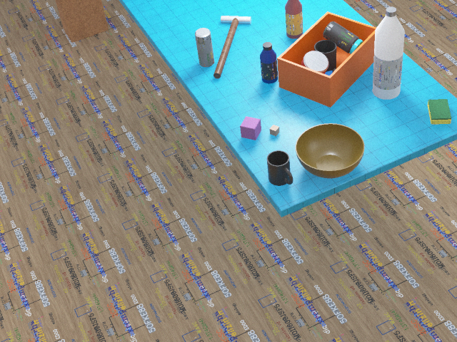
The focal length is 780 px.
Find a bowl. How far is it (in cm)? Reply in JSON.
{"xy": [330, 149], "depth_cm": 235.4}
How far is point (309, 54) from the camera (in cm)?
252.0
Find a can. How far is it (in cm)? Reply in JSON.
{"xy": [315, 61], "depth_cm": 251.2}
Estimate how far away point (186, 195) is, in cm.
353.4
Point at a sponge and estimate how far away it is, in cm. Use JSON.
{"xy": [439, 111], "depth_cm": 240.3}
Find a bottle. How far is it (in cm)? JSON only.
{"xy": [388, 56], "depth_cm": 238.2}
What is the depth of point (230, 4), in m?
2.97
